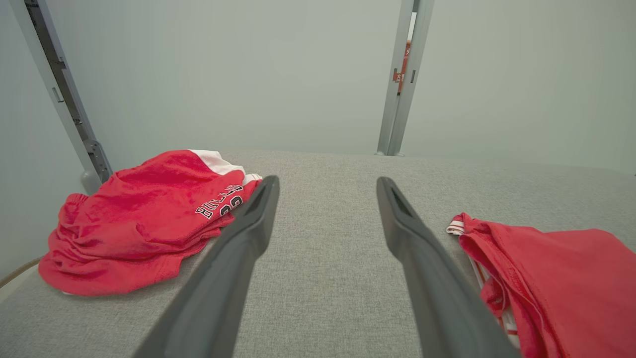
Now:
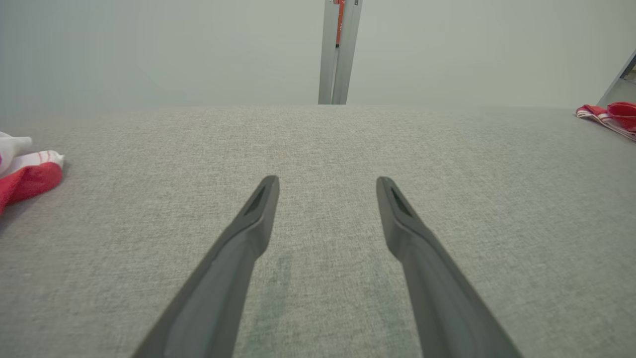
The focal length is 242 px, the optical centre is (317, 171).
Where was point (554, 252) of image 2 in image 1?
hidden
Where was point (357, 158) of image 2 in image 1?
[406, 191]
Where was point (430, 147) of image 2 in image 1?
[452, 189]
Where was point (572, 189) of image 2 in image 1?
[542, 221]
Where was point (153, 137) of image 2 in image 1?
[295, 170]
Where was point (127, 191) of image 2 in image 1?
[295, 196]
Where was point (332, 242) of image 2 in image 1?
hidden
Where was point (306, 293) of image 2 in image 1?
[381, 242]
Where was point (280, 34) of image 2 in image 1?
[354, 101]
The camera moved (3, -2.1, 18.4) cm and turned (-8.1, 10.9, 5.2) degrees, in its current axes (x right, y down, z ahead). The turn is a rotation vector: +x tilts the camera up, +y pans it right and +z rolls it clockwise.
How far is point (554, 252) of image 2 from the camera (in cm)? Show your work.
Match in image 1: hidden, so can't triangulate
Estimated depth ≈ 14.3 cm
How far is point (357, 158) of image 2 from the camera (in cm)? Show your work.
Match in image 1: (406, 191)
Lens distortion: small
Corrected for the turn = (406, 191) rotated by (8.1, -10.9, -5.2) degrees = (356, 151)
Shift in y = 151 - 158 = -7 px, too small to triangulate
Estimated depth ≈ 20.7 cm
